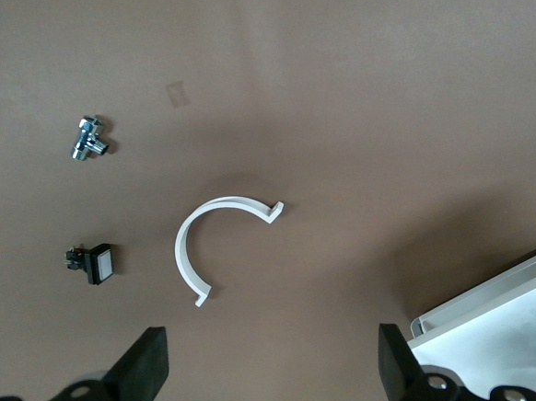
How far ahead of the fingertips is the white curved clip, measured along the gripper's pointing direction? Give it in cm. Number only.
31.2

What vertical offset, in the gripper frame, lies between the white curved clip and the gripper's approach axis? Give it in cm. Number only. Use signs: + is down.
-2.5

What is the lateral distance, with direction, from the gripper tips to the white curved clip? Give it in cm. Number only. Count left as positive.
5.8

